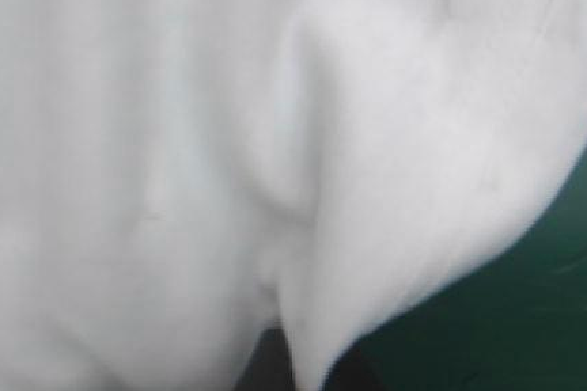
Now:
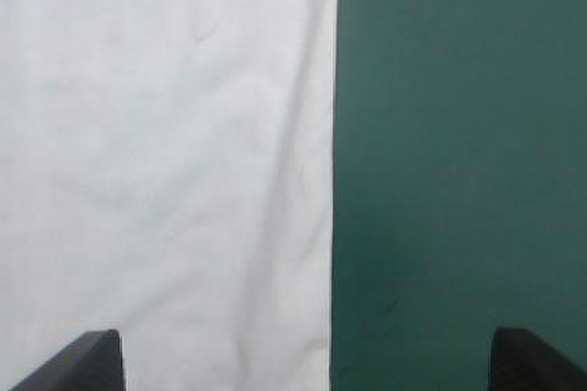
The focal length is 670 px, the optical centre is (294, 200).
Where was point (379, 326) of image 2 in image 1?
[583, 272]
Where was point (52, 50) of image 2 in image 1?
out of view
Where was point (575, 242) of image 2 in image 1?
out of view
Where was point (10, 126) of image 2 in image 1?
out of view
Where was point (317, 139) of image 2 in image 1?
out of view
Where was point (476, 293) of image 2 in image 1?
out of view
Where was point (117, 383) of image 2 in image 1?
on the gripper
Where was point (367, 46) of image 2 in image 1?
out of view
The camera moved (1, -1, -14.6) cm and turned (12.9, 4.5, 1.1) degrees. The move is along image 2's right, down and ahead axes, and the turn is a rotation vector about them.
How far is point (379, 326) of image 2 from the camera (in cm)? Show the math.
Same point in image 1: (583, 272)
Lens distortion: small
With the camera's turn undone = (583, 272) rotated by (-12.9, -4.5, -1.1) degrees = (538, 421)
Parallax in x = 538 − 379 = 159 px
Pixels from centre = 538 − 294 = 244 px
Depth = (focal length × move right − pixels from centre × move ahead) / parallax = (670 × 1 − 244 × (-14.6)) / 159 = (670 − (-3562.4)) / 159 = 4232.4 / 159 = 26.6 cm
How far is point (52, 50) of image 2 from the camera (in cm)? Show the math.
Same point in image 1: out of view, so can't triangulate
Depth by eye ≈ 26.5 cm
